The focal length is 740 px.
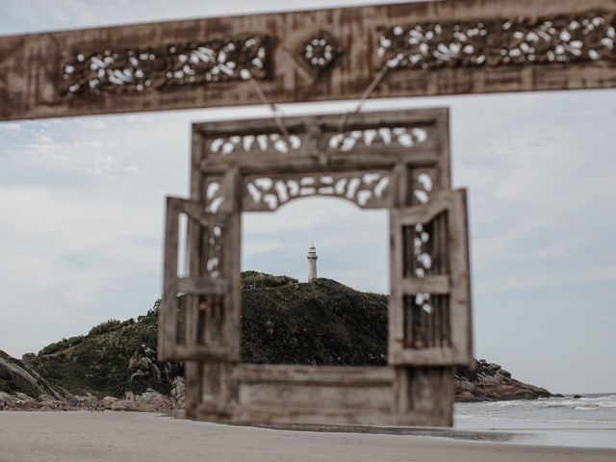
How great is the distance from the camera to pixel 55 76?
14.3ft

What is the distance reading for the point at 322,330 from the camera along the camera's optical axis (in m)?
39.5

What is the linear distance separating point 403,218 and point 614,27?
1523 millimetres

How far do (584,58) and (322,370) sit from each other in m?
2.05

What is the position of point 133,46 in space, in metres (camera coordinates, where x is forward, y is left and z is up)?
(4.23, 0.99, 1.05)

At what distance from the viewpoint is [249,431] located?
17.1 metres

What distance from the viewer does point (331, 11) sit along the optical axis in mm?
3939

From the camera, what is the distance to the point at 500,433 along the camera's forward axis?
66.5ft

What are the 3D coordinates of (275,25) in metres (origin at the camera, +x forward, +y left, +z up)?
(4.00, 0.17, 1.10)

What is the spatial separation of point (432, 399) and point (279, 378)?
0.75 meters

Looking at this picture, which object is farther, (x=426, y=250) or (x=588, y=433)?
(x=588, y=433)

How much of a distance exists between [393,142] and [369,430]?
15919 mm

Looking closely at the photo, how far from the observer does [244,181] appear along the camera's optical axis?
3816 mm

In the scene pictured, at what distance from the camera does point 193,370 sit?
3826 mm

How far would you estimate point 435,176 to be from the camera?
3.62 meters

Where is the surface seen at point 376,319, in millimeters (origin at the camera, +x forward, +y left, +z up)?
(43156, -3989, -5105)

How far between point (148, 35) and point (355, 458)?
33.0 ft

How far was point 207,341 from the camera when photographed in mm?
3742

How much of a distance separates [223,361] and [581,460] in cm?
1187

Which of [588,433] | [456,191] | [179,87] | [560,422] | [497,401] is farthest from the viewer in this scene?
[497,401]

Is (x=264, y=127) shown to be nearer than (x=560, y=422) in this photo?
Yes

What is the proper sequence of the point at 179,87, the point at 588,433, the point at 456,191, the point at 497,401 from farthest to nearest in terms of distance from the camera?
the point at 497,401 > the point at 588,433 > the point at 179,87 > the point at 456,191

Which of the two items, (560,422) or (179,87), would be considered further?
(560,422)
